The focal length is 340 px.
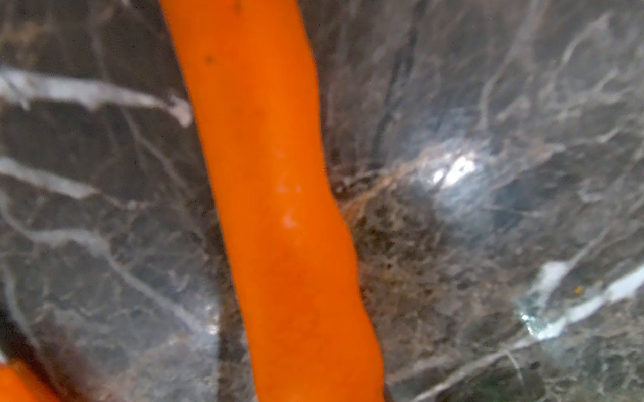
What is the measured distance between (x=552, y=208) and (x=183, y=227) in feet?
0.246

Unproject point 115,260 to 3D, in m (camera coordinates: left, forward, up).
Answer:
(0.043, 0.073, -0.012)

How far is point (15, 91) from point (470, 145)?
79 millimetres

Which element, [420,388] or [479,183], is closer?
[479,183]

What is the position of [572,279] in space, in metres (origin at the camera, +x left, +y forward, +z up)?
(-0.057, 0.074, -0.017)

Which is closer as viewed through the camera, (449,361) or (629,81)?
(629,81)

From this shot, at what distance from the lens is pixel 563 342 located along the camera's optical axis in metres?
0.081

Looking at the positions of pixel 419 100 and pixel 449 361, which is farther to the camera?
pixel 449 361

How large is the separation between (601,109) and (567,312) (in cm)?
4.5

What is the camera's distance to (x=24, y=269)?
0.241ft

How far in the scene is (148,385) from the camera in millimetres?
85

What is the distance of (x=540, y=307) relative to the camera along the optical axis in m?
0.077

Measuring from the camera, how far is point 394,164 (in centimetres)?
6.5

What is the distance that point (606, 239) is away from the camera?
0.071 meters

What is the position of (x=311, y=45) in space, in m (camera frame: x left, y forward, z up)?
(0.001, 0.058, 0.023)

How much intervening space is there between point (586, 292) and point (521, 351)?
20 mm

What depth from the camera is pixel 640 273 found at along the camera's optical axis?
0.074 m

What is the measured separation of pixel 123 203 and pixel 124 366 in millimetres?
41

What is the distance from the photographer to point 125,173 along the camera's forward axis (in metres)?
0.066

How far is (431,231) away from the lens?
70 mm
